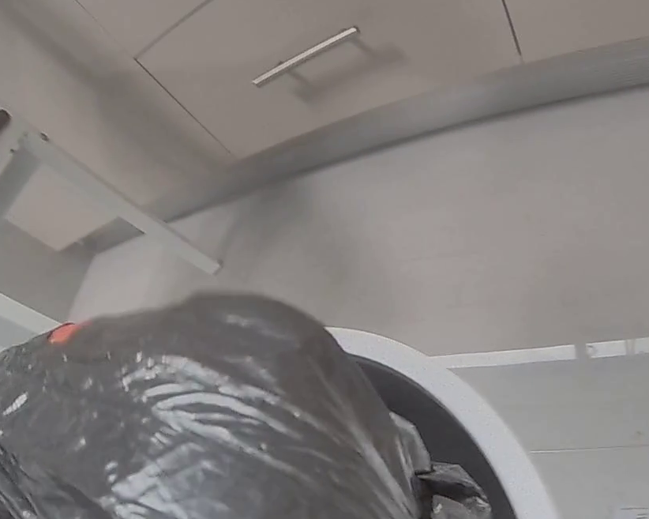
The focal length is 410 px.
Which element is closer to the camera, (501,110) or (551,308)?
(551,308)

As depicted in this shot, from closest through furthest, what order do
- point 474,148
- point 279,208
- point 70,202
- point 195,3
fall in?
point 195,3 < point 474,148 < point 279,208 < point 70,202

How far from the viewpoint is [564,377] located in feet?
1.051

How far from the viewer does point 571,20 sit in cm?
34.8

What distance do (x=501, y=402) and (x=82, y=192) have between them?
2.023 ft

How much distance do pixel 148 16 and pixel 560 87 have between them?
0.542 m

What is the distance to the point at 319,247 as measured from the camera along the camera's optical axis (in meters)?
0.618

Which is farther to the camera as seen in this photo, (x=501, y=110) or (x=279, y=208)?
(x=279, y=208)

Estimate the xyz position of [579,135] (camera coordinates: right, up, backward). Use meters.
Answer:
(0.317, 0.165, -0.444)

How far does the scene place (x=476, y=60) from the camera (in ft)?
1.400

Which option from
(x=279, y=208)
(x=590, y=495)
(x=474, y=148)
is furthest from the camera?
(x=279, y=208)

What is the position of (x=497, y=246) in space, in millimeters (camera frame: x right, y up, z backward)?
(195, 17, -436)

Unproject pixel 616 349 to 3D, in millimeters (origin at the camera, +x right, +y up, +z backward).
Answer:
(261, -80, -302)

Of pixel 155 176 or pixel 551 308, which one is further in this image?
pixel 155 176

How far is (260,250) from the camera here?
2.303 ft

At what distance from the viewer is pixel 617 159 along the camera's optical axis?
1.297 feet

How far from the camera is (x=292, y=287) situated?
0.605m

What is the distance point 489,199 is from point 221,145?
42.2 cm

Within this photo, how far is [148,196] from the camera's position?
81.9cm

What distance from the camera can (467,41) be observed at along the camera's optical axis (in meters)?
0.410

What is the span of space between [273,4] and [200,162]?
1.075 ft

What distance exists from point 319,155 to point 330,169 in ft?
0.104

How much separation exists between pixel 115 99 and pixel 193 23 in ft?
0.699
